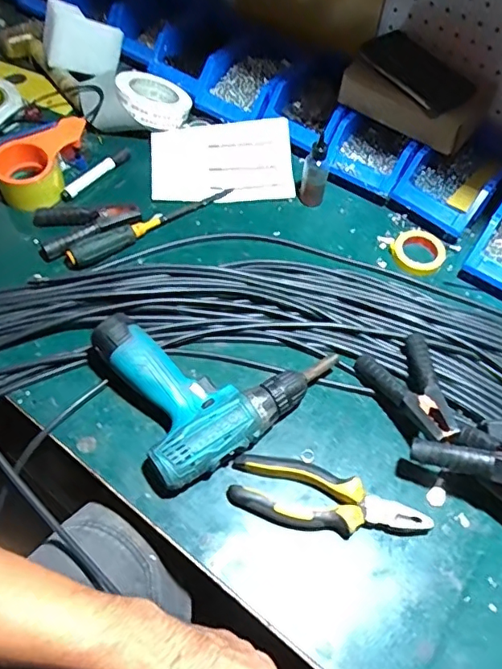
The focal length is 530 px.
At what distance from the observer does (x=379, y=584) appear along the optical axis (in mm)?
505

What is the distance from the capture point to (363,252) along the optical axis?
29.52 inches

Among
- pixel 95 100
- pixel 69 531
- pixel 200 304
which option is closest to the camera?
pixel 69 531

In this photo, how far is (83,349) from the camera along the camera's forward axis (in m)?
0.613

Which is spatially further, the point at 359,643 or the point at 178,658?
the point at 359,643

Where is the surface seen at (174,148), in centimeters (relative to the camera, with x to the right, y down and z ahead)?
(-11.7, -28.6, 81.5)

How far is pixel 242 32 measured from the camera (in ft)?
2.817

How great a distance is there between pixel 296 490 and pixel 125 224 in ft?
1.343

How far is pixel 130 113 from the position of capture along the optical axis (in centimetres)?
80.5

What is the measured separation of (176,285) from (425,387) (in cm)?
31.9

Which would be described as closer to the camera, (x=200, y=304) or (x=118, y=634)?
(x=118, y=634)

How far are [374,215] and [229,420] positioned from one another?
0.405 meters

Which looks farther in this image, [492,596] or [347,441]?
[347,441]

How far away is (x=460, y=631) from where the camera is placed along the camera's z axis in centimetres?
48.5

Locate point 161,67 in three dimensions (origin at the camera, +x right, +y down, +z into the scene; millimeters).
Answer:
(-148, -441, 874)

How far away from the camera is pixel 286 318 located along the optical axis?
66.8 cm

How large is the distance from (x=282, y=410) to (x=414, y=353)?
0.168 m

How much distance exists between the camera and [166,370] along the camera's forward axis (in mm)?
567

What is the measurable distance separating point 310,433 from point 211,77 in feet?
1.962

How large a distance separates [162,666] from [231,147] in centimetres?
69.3

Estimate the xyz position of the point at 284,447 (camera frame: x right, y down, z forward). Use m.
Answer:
(0.036, 0.123, 0.578)

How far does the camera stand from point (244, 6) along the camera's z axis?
968mm

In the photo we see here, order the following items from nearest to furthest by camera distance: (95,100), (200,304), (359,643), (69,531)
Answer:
(359,643) → (69,531) → (200,304) → (95,100)
